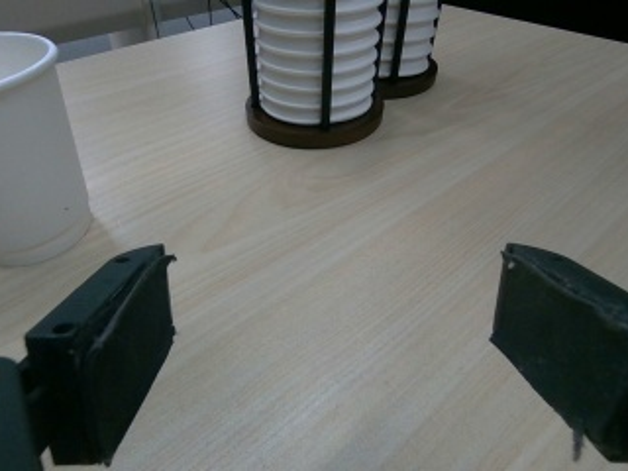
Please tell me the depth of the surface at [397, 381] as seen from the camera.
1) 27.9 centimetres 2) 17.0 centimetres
2
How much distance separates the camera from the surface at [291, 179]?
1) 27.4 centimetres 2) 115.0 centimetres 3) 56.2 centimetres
1
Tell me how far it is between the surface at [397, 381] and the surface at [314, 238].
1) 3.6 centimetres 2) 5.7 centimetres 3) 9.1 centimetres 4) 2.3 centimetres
3
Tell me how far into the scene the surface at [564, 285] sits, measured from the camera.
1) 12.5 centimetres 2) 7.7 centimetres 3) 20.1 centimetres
2
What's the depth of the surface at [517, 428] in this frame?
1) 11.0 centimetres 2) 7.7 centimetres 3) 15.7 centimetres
3
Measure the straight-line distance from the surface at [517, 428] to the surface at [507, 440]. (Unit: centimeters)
0.7 centimetres
